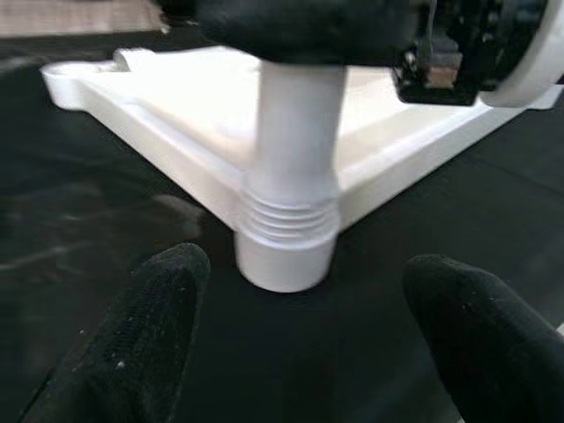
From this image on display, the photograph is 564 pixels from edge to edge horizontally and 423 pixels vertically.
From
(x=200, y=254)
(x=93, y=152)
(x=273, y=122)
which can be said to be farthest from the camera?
(x=93, y=152)

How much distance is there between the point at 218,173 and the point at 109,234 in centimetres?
7.2

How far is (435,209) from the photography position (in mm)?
242

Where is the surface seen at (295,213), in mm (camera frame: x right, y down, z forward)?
(5, 0, 145)

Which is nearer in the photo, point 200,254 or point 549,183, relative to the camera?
point 200,254

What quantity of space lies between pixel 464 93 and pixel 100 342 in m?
0.107

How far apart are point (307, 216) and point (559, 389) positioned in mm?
101

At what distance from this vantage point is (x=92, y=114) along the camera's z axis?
328mm

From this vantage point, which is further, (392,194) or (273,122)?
(392,194)

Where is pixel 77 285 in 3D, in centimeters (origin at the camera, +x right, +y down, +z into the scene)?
(-10.1, 3.5, 17.1)

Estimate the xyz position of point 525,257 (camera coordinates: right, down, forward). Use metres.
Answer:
(0.145, 0.026, 0.209)

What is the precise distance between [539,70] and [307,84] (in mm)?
63

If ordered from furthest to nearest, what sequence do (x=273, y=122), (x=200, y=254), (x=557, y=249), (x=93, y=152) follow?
1. (x=93, y=152)
2. (x=557, y=249)
3. (x=273, y=122)
4. (x=200, y=254)

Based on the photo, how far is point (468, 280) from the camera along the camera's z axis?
0.251 ft

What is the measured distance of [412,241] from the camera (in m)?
0.212

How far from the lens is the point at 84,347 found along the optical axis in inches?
2.37

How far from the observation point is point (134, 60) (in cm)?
34.5

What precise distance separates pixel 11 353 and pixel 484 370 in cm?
16.8

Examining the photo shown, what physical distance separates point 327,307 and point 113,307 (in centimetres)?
11.5

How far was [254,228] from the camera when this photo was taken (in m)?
0.156

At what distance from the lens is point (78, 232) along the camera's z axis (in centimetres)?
20.2

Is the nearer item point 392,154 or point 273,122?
point 273,122

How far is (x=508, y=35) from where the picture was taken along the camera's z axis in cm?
8.5
